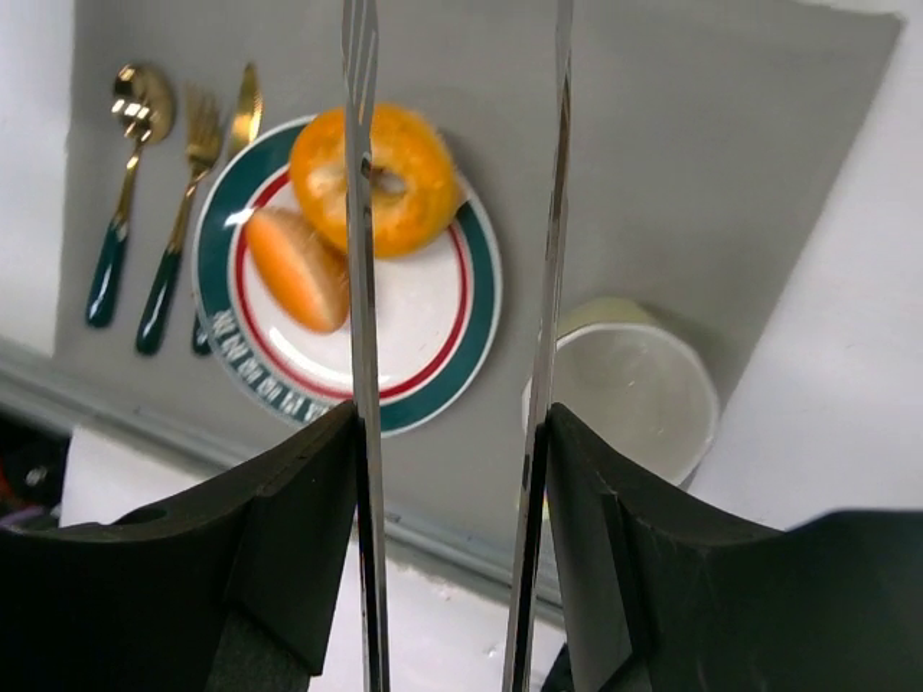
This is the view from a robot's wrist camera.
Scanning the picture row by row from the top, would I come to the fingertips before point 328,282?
No.

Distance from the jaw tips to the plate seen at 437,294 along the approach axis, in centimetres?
That'd be 16.9cm.

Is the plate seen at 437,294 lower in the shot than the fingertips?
No.

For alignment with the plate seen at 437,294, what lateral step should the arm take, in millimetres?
Around 18mm to the left.

